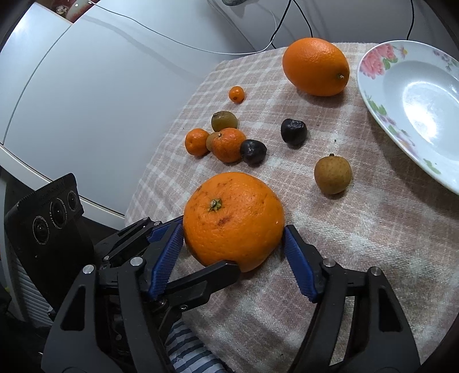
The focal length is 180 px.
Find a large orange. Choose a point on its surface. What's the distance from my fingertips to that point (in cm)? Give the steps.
Where the fingertips would meet: at (232, 230), depth: about 12.9 cm
Large orange: at (233, 217), depth: about 9.9 cm
Forward = object depth - fingertip depth = 9.9 - 12.9 = -3.0 cm
Right of the fingertips: about 0.0 cm
Down from the fingertips: about -1.6 cm
Total distance = sqrt(forward^2 + right^2 + down^2) = sqrt((-3.0)^2 + 0.0^2 + (-1.6)^2) = 3.4 cm
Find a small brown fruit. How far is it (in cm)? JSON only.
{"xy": [332, 171], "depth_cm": 10.1}
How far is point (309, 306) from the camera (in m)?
0.089
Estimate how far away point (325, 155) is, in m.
0.133
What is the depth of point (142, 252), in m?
0.141
